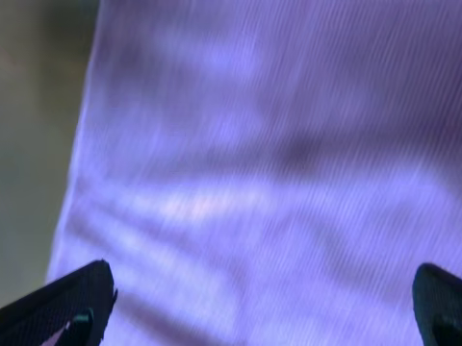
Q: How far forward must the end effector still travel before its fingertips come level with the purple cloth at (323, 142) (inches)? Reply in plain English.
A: To be level with the purple cloth at (323, 142), the gripper must still advance 2.6 in.
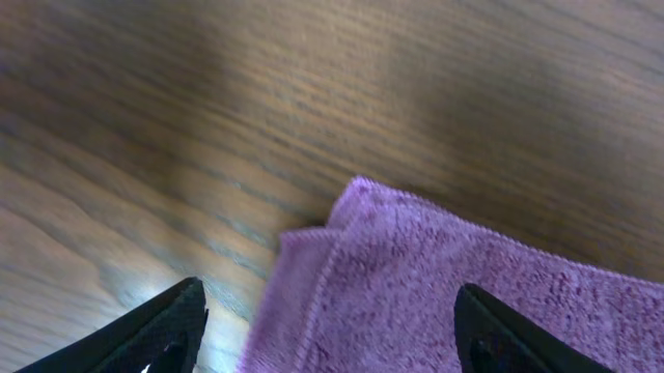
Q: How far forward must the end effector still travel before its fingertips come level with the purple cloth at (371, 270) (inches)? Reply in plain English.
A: To be level with the purple cloth at (371, 270), the gripper must still advance 0.5 in.
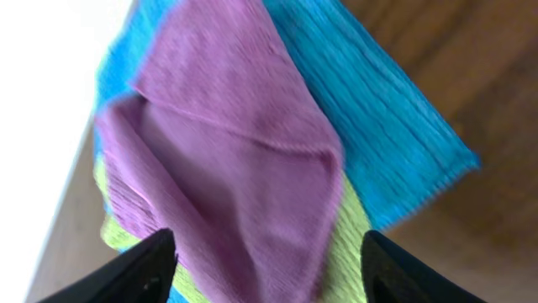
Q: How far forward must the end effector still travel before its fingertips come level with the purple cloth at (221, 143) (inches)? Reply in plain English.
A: To be level with the purple cloth at (221, 143), the gripper must still advance 2.9 in.
